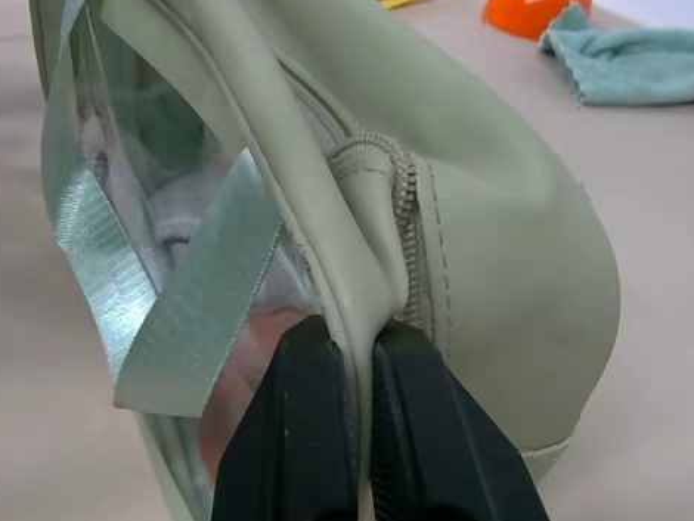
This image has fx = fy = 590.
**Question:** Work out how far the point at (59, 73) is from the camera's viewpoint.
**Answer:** I'd say 0.185m.

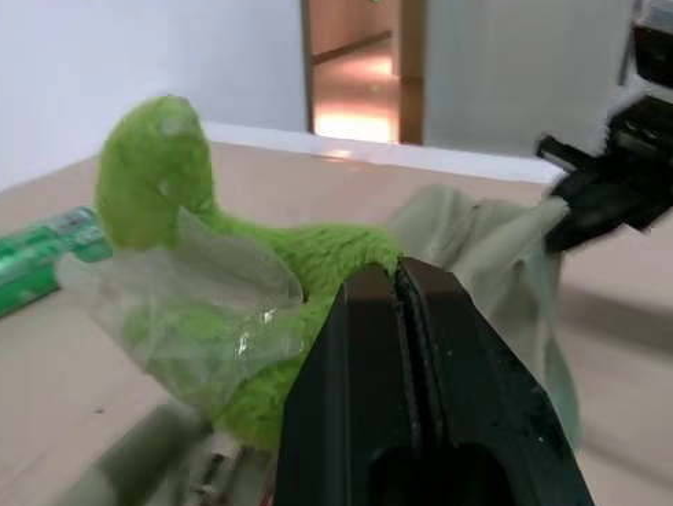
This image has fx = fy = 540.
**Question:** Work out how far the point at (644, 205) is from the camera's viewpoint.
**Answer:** I'd say 0.256m.

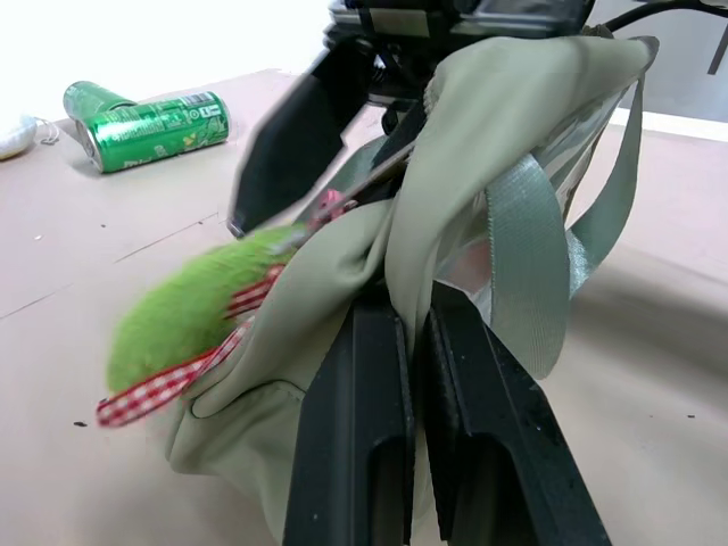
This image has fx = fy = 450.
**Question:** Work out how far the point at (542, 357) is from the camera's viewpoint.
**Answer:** I'd say 0.125m.

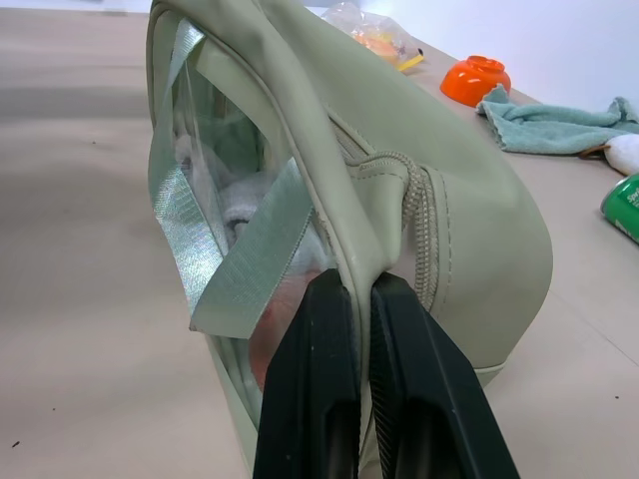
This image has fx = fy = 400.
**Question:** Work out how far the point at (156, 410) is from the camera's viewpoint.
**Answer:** I'd say 0.193m.

